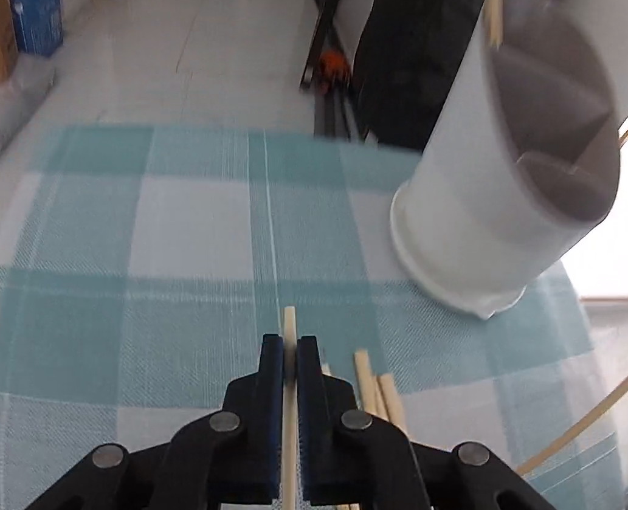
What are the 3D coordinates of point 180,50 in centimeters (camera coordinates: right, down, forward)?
(-42.7, -67.3, 104.0)

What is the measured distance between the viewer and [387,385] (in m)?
0.189

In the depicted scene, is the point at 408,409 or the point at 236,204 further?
the point at 236,204

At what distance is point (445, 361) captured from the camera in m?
0.209

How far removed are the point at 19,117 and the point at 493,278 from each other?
103.4 cm

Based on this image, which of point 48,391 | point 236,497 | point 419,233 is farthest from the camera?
point 419,233

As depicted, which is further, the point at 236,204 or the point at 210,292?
the point at 236,204

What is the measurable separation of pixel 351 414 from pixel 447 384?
5.87 inches

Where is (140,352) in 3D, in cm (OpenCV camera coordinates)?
(-8.5, 4.8, 16.6)

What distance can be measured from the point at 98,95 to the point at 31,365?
3.172 ft

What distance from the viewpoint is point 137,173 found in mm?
222

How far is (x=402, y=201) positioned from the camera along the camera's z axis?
0.238 metres

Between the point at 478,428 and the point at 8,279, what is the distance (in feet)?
0.935

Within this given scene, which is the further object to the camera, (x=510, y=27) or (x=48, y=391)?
(x=510, y=27)

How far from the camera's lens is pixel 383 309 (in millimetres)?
218

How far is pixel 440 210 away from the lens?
19.2 centimetres

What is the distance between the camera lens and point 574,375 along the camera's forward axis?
228mm

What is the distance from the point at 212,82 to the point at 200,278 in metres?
0.959

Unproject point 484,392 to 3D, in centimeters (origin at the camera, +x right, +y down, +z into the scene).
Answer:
(10.6, 8.4, 20.4)

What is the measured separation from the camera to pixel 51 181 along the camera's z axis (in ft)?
0.652

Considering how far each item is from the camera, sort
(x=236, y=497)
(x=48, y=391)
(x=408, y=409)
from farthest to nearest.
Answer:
(x=408, y=409)
(x=48, y=391)
(x=236, y=497)

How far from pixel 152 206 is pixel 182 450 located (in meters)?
0.181

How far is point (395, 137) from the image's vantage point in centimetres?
52.2
